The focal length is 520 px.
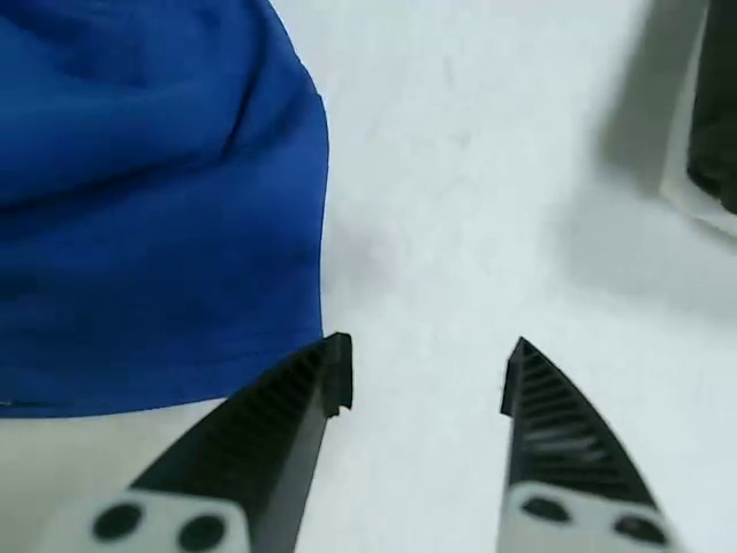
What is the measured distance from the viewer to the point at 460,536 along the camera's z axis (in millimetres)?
174

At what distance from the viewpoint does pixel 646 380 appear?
186 millimetres

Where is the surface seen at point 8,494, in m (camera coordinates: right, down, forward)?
(-0.114, 0.067, 0.159)

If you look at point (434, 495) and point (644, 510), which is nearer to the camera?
point (644, 510)

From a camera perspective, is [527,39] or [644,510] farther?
[527,39]

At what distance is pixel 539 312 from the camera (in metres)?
0.185

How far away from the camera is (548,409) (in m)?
0.102

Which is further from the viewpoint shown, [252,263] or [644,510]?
[252,263]

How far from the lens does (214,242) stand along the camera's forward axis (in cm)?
17.0

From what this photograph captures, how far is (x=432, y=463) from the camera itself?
6.89 inches

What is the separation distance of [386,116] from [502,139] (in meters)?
0.043

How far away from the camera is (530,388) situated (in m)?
0.109

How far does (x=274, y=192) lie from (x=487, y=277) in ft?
0.260

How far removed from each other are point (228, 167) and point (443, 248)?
78mm

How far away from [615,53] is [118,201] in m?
0.188

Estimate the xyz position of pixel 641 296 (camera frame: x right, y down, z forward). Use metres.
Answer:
(0.095, 0.007, 0.190)

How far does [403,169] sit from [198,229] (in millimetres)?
73

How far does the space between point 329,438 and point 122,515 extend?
10.3 centimetres

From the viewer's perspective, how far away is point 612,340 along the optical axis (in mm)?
187

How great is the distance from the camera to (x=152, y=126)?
0.168 metres

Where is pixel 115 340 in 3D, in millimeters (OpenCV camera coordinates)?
(-84, 20, 166)
